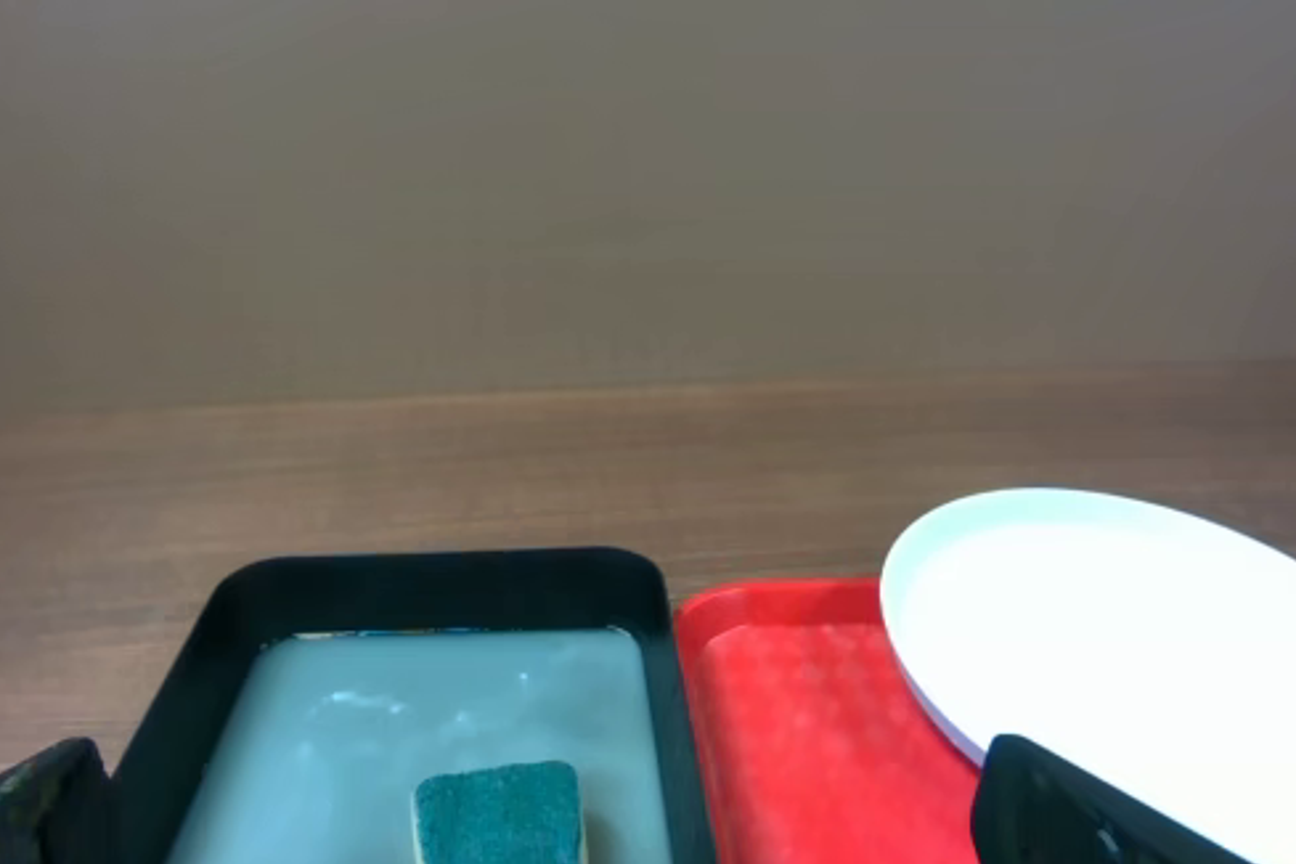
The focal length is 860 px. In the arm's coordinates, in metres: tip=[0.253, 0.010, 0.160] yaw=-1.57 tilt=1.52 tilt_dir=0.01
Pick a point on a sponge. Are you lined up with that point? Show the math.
Sponge: at (510, 854)
Going straight down, the gripper lands: below the picture
Offset right in the picture ≈ -0.016 m
Offset up in the picture ≈ 0.101 m
Picture right, in the arm's axes = (cos(yaw), sin(yaw)) = (cos(-1.57), sin(-1.57)) = (0.001, -1.000)
Picture up, in the arm's axes = (-sin(yaw), cos(yaw)) = (1.000, 0.001)
Move = offset right × picture right + offset up × picture up = -0.016 × (0.001, -1.000) + 0.101 × (1.000, 0.001) = (0.101, 0.016) m
New position = tip + move = (0.253, 0.010) + (0.101, 0.016) = (0.354, 0.026) m
Distance to move = √(0.101² + 0.016²) = 0.102 m
Lined up (within 0.02 m)? 0.102 ≥ 0.02, so no
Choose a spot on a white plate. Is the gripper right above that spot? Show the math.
White plate: at (1133, 650)
Going straight down, the gripper lands: below the picture
Offset right in the picture ≈ 0.235 m
Offset up in the picture ≈ 0.208 m
Picture right, in the arm's axes = (cos(yaw), sin(yaw)) = (cos(-1.57), sin(-1.57)) = (0.001, -1.000)
Picture up, in the arm's axes = (-sin(yaw), cos(yaw)) = (1.000, 0.001)
Move = offset right × picture right + offset up × picture up = 0.235 × (0.001, -1.000) + 0.208 × (1.000, 0.001) = (0.208, -0.235) m
New position = tip + move = (0.253, 0.010) + (0.208, -0.235) = (0.461, -0.225) m
Distance to move = √(0.208² + (-0.235)²) = 0.314 m
Lined up (within 0.02 m)? 0.314 ≥ 0.02, so no
